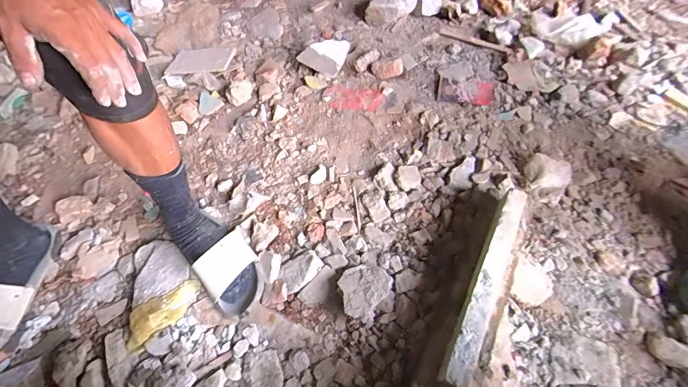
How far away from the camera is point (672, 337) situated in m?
0.60

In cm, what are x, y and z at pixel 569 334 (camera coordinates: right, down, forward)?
(38.4, 23.9, 60.3)

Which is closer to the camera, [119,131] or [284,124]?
[119,131]

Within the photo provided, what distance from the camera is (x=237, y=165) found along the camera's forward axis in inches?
34.82

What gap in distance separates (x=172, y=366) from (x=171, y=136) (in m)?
0.39

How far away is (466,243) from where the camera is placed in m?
0.68

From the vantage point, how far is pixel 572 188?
777 mm

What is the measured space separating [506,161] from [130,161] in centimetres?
76.6

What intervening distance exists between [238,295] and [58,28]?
1.529ft

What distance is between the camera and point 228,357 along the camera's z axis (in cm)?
62.2

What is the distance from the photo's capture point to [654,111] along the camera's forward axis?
36.93 inches

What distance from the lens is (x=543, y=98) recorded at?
0.97 meters

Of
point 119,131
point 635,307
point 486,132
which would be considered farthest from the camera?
point 486,132

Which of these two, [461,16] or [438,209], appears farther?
[461,16]

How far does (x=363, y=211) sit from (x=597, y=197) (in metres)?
0.51

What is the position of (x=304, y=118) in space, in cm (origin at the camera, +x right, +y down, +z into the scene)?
(-10.7, -20.3, 96.0)

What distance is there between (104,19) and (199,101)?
2.152ft

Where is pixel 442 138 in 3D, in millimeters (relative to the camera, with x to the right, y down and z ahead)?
(247, -137, 886)

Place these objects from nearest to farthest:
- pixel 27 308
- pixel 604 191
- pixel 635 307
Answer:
pixel 635 307
pixel 27 308
pixel 604 191

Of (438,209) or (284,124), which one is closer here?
(438,209)

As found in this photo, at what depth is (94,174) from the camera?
0.90 m

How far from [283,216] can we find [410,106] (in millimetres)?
468

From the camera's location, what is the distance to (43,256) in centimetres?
73.7
